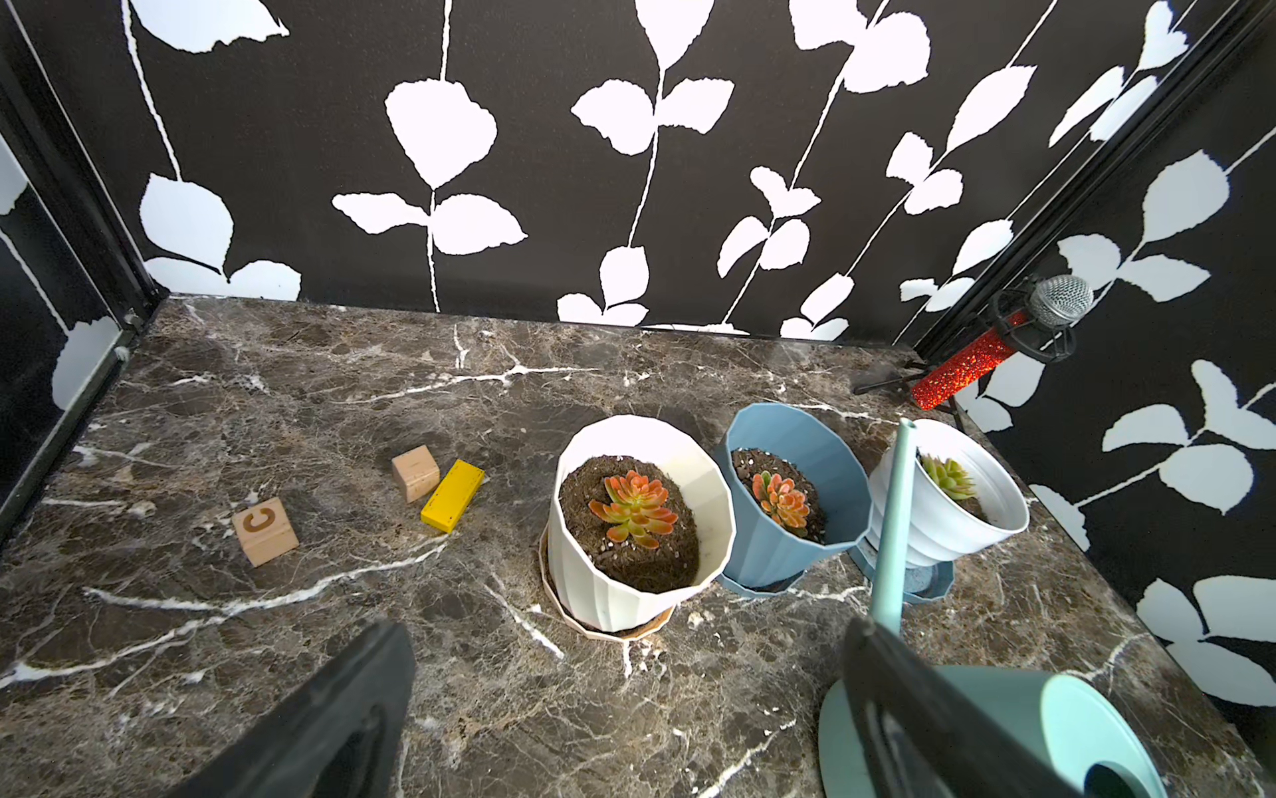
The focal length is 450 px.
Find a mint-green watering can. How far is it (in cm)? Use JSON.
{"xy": [1052, 713], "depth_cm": 22.1}
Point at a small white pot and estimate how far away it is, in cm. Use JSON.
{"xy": [609, 605], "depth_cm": 29.9}
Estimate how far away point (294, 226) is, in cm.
47.0
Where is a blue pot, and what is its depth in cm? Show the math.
Location: (773, 555)
Edge pixels: (785, 405), (800, 571)
Apparent size = √((800 - 785)² + (571 - 405)²) = 167 px
True size ≈ 14.3 cm
Distance = focal length × true size / apparent size = 450 × 14.3 / 167 = 38.5 cm
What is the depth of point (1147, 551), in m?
0.622
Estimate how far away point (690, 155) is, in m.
0.521
